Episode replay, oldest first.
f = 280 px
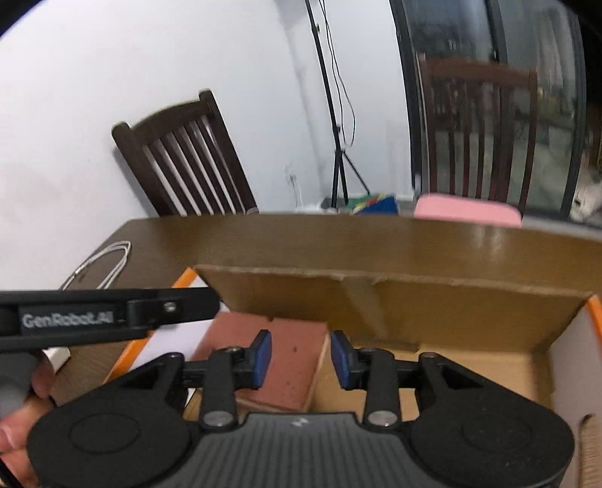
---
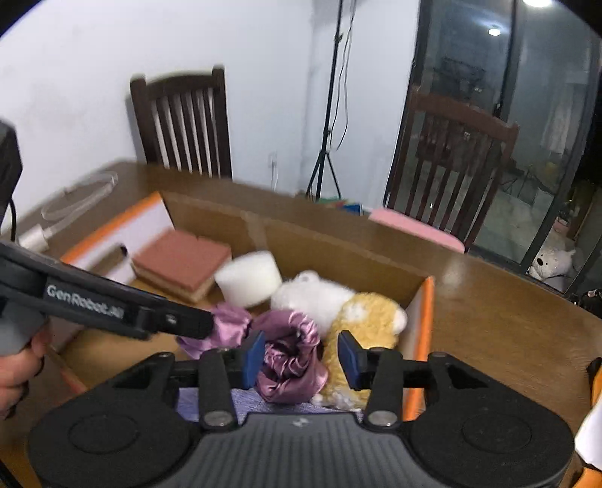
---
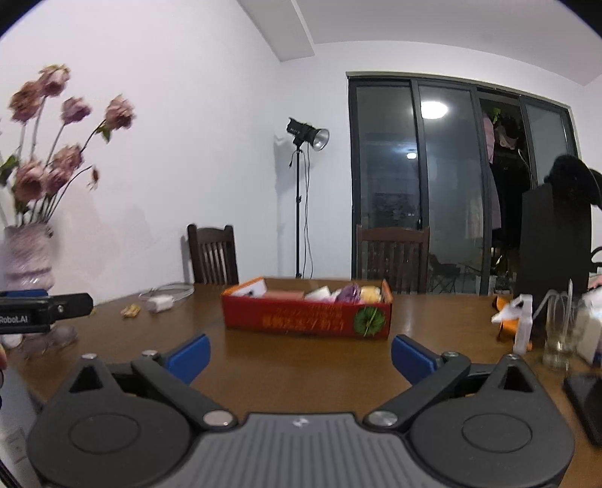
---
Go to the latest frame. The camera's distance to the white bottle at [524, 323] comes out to 13.8 in.
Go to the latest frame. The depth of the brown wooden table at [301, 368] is 15.0 in.
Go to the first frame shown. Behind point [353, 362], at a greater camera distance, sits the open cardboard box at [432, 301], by 3.1 in.
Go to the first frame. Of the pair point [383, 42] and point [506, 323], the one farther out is point [383, 42].
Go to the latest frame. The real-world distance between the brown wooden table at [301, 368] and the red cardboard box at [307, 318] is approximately 5.1 in.
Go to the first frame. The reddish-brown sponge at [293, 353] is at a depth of 7.6 in.
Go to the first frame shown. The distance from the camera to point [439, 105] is 29.5 in.
